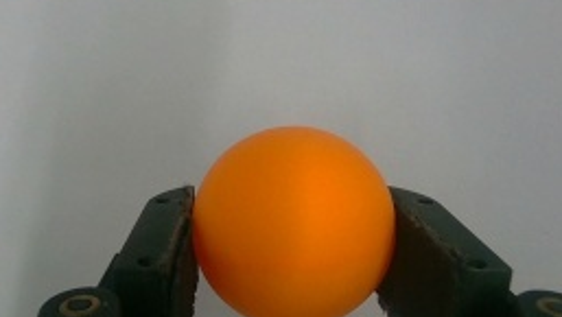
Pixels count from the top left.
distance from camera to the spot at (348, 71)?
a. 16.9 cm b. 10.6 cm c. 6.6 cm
a

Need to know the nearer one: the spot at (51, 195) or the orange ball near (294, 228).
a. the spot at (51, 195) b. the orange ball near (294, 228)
b

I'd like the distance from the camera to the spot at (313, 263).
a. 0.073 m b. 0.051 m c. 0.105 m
a

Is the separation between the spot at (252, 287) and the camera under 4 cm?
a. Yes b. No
b

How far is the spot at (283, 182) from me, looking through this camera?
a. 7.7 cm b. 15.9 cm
a

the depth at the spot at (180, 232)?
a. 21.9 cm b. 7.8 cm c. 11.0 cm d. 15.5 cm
b

